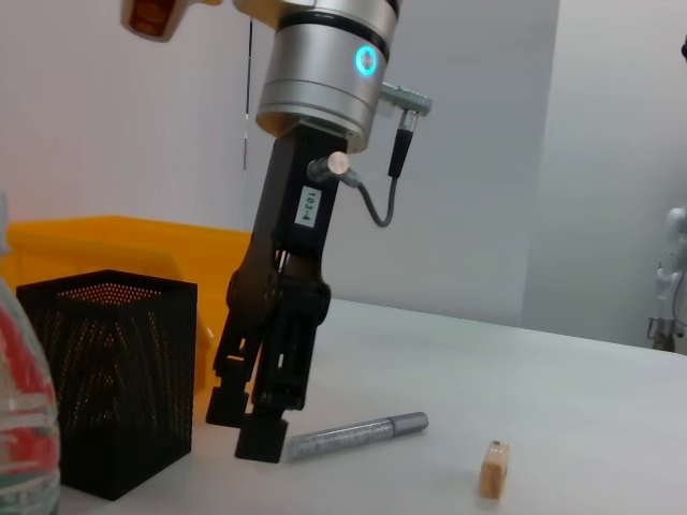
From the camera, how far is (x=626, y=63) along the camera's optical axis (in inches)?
92.31

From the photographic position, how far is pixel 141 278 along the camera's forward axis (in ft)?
1.36

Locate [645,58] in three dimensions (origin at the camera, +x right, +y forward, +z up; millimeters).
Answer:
(1090, 2326, 711)

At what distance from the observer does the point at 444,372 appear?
0.61 meters

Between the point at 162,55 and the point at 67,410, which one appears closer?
the point at 67,410

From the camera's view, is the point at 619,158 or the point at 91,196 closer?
the point at 91,196

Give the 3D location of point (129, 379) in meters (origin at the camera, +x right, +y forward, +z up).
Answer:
(-0.111, 0.353, -0.064)

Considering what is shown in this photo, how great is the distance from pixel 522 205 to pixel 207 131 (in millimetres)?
413

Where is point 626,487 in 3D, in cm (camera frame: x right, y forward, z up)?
(18.2, 41.3, -14.3)

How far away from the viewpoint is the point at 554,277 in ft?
8.24

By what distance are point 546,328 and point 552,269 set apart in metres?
0.23

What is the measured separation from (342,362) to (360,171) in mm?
345

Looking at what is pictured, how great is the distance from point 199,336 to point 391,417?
0.478 feet

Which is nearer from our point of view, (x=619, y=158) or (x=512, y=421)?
(x=512, y=421)

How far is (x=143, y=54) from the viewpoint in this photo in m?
0.73

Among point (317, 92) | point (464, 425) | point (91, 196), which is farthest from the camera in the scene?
point (91, 196)

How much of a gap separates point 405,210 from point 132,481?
57.7 centimetres

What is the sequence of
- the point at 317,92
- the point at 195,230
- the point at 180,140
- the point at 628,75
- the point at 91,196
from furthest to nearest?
the point at 628,75 → the point at 180,140 → the point at 91,196 → the point at 195,230 → the point at 317,92

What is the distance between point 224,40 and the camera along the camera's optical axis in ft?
2.85

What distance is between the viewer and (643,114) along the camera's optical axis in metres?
2.35

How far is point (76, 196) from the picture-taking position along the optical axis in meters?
0.66

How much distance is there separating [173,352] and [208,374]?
0.07m

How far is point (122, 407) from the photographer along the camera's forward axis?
1.153ft
